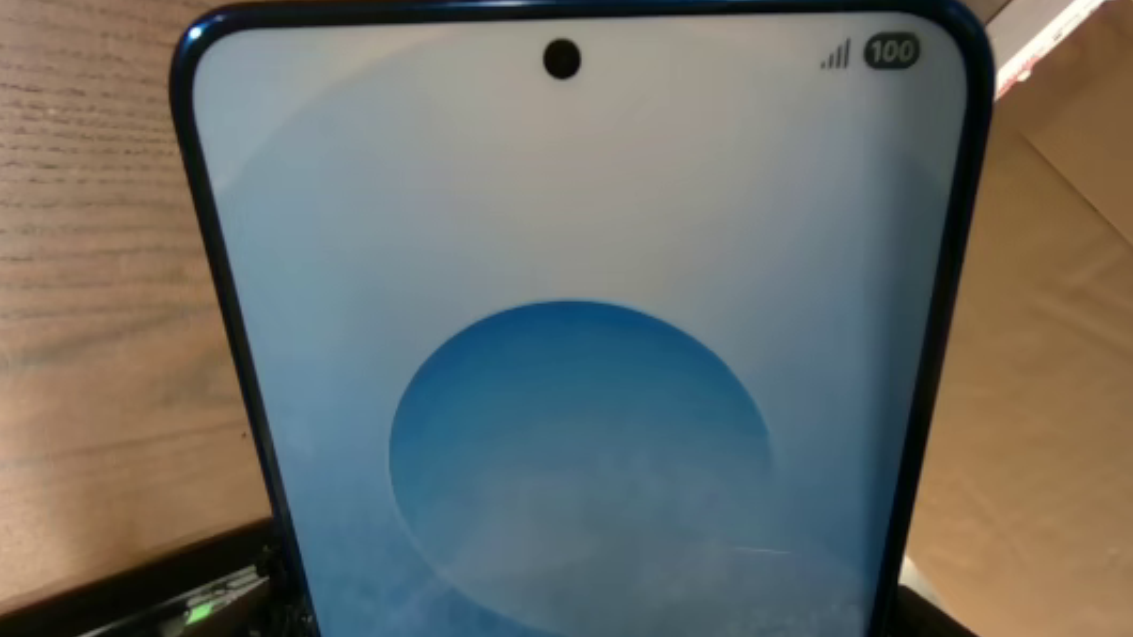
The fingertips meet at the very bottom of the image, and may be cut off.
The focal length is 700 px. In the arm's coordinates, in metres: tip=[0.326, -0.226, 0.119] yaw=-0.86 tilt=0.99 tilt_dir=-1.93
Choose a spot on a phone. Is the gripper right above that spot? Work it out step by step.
Phone: at (582, 212)
Where the gripper would land: (588, 621)
Gap right in the picture ~ 0.023 m
Gap up in the picture ~ 0.041 m
Picture right, in the arm's axes = (cos(yaw), sin(yaw)) = (cos(-0.86), sin(-0.86)) = (0.652, -0.758)
Picture up, in the arm's axes = (-sin(yaw), cos(yaw)) = (0.758, 0.652)
Move = gap right * picture right + gap up * picture up = 0.023 * (0.652, -0.758) + 0.041 * (0.758, 0.652) = (0.046, 0.009) m
Goal = tip + move = (0.326, -0.226) + (0.046, 0.009) = (0.372, -0.217) m
Distance to move = sqrt(0.046**2 + 0.009**2) = 0.047 m
Lined up (within 0.02 m)? 0.047 >= 0.02, so no
